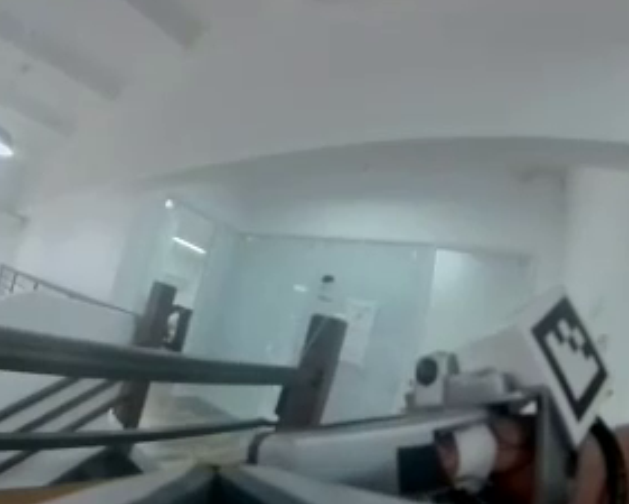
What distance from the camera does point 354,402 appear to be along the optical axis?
11.654 ft

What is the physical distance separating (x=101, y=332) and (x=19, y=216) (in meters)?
5.10

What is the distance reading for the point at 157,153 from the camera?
2.80 metres

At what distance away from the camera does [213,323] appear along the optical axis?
447.4 centimetres

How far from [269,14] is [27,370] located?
322.4cm

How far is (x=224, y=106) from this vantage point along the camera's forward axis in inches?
100.26

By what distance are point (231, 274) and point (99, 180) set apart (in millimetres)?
2213

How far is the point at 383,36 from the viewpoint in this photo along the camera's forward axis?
2.05m

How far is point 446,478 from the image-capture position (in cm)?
13.0

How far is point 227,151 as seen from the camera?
235.7 cm

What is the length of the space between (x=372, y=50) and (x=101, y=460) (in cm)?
331.1

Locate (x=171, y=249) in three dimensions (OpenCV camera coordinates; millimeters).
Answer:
(-1739, -59, 3937)

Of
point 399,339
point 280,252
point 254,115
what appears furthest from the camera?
point 280,252

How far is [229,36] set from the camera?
2.90 meters

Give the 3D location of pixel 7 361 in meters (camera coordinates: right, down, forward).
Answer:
(-0.564, 0.198, 0.439)

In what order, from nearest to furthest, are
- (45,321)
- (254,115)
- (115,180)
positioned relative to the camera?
(45,321), (254,115), (115,180)

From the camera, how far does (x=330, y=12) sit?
93.55 inches

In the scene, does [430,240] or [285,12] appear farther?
[430,240]

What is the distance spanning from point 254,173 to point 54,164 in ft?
13.33

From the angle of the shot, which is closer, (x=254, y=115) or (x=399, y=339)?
(x=254, y=115)

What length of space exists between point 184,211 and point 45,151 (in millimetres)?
3057

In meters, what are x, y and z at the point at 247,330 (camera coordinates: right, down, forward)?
(-0.845, 1.021, 4.300)

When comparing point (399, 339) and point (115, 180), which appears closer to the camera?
point (115, 180)
